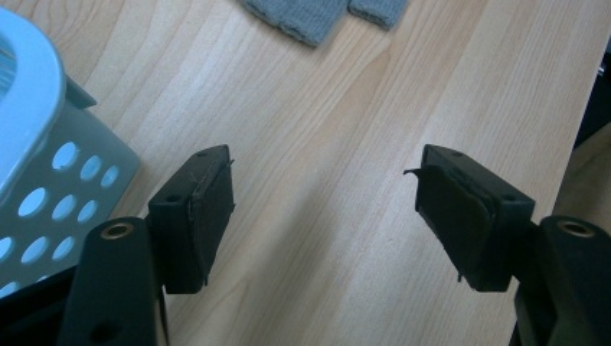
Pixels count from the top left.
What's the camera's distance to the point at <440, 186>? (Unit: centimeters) Roughly 9.4 cm
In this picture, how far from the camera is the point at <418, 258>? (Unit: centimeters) Roughly 15.4 cm
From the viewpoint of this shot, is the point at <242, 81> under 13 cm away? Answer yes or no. No
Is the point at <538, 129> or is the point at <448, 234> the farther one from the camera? The point at <538, 129>
